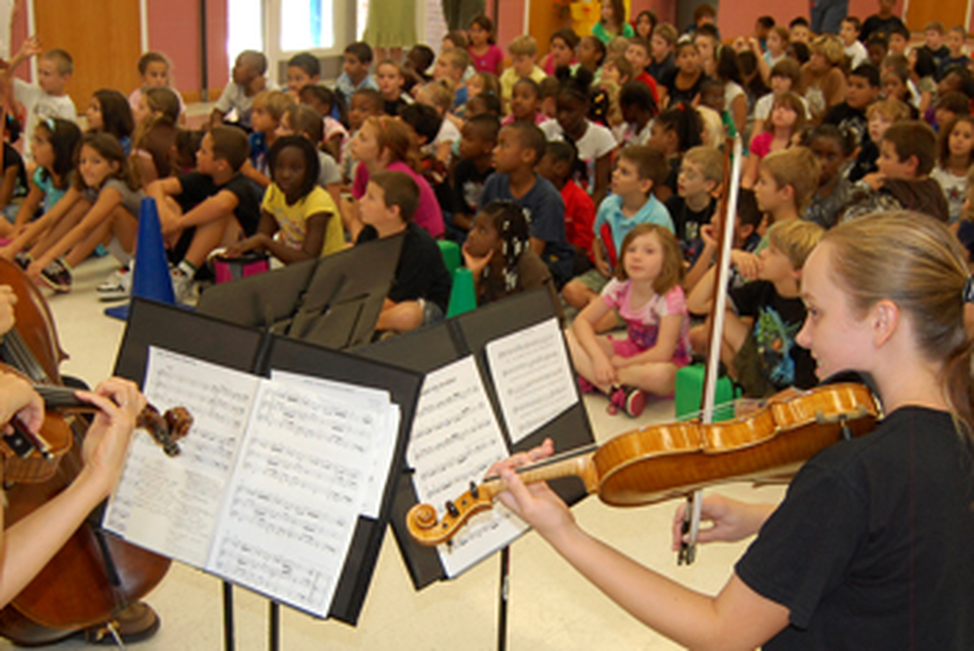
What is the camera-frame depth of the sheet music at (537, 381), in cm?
239.5
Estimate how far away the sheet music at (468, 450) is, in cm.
225.8
